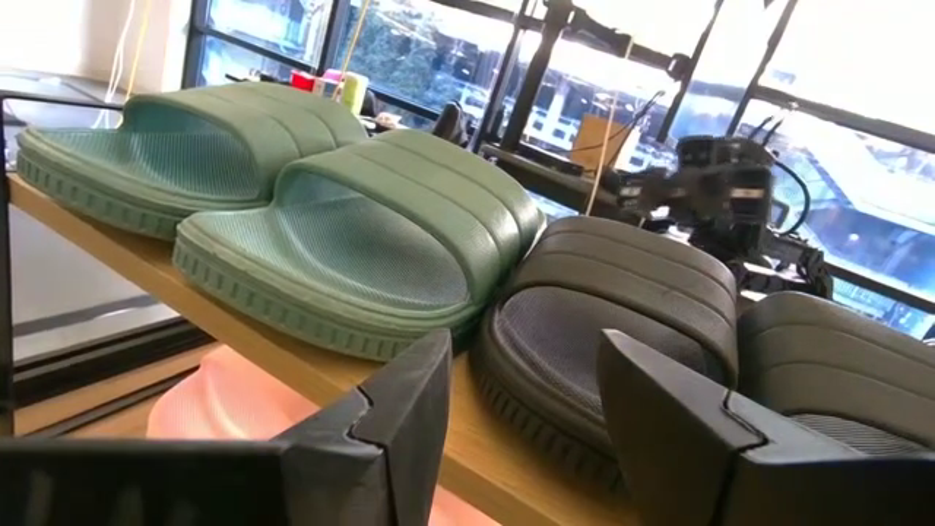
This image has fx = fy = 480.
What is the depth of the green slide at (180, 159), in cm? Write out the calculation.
Actual size: about 13.4 cm
Opposite edges: (54, 198), (344, 109)
Size in the image = sqrt((344 - 54)^2 + (198 - 109)^2) = 303 px
Distance = focal length * actual size / size in the image = 480 * 13.4 / 303 = 21.2 cm
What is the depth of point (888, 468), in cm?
3.5
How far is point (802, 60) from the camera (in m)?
2.672
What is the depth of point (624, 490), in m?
0.080
